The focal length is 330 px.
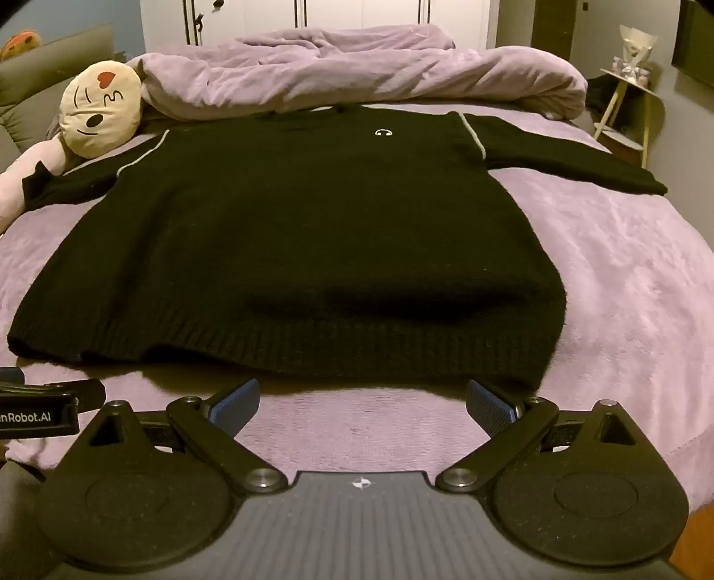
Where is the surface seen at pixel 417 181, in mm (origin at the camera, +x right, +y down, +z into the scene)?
(56, -123, 330)

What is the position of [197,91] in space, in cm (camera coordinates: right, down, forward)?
(-39.0, -48.9, 60.0)

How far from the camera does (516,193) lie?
1.189 feet

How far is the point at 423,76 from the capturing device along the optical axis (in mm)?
637

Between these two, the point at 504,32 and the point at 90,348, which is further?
the point at 504,32

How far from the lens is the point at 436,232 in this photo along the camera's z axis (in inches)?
10.21

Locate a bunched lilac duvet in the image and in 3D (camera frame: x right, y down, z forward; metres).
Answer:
[357, 67], at (-0.013, -0.516, 0.611)

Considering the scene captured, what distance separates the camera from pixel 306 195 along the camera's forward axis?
312 millimetres

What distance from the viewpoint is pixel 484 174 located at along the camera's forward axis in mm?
352

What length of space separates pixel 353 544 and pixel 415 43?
1.467 m

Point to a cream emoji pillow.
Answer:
[103,109]

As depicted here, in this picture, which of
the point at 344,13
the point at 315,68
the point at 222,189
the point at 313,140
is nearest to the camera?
the point at 222,189

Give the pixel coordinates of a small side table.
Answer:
(629,106)

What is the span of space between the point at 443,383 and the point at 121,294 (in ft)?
0.815

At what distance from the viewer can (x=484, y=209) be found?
0.953ft

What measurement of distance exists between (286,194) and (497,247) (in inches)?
8.12

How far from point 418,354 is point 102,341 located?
22.7 cm

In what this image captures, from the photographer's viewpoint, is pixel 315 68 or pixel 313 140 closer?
pixel 313 140

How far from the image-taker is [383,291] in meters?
0.213

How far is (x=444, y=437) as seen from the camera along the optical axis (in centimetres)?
16.9
